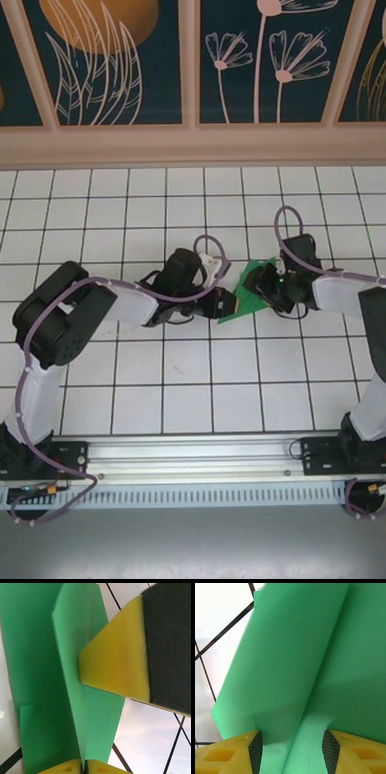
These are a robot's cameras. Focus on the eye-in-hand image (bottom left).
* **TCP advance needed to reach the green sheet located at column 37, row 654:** 32 mm.
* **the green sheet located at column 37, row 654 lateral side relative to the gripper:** Left.
